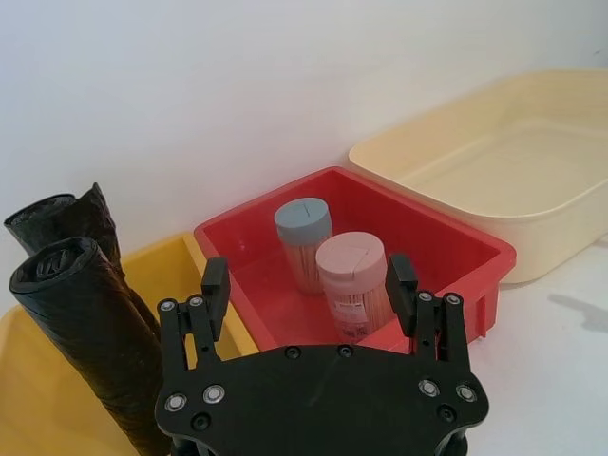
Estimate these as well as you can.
| lens-to-garbage bag @ (89, 342) distance | 7 in |
| pixel of the yellow bin | (38, 418) |
| pixel (352, 398) vs pixel (118, 387) nearer | pixel (352, 398) |
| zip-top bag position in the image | not in frame |
